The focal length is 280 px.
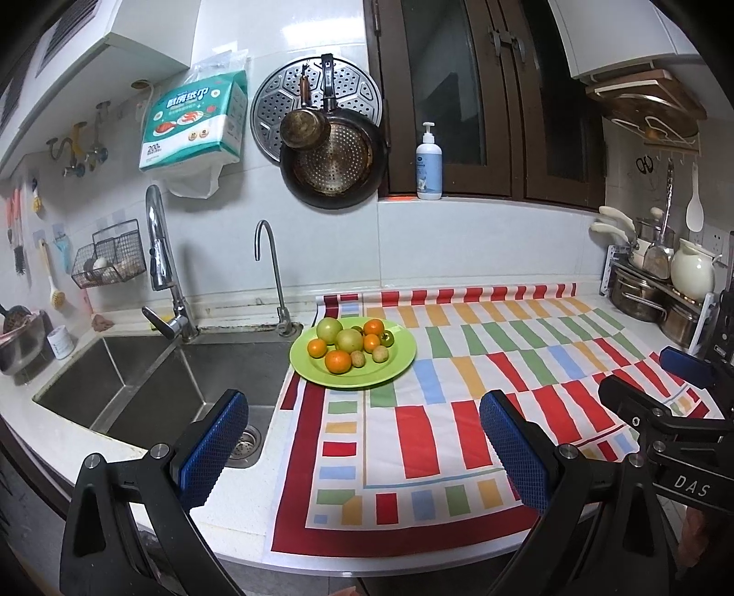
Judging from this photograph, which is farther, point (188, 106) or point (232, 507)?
point (188, 106)

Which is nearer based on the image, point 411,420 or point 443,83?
point 411,420

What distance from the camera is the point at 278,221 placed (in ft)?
1.999

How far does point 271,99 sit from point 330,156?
0.704ft

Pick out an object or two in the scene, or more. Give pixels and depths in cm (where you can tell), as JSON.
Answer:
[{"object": "striped cloth", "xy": [459, 394], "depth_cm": 38.7}, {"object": "green plate", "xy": [399, 362], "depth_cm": 44.8}, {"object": "white jug", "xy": [693, 271]}, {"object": "soap bottle", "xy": [429, 165], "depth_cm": 56.4}, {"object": "steel sink", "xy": [138, 381], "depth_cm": 45.9}]

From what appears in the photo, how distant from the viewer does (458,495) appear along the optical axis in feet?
0.791

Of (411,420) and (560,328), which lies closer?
(411,420)

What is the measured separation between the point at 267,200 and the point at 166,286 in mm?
315

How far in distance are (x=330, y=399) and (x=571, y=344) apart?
486 mm

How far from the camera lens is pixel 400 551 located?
191 mm

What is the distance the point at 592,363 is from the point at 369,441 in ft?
1.433

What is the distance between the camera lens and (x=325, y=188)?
0.543 m

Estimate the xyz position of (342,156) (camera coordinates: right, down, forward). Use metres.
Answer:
(-0.042, -0.315, 0.508)

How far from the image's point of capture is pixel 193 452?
0.063 metres

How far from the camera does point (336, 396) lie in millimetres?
399

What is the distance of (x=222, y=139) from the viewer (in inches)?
16.44

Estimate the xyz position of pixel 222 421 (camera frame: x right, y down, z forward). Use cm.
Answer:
(-4.7, 3.7, 8.1)

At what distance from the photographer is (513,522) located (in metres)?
0.195
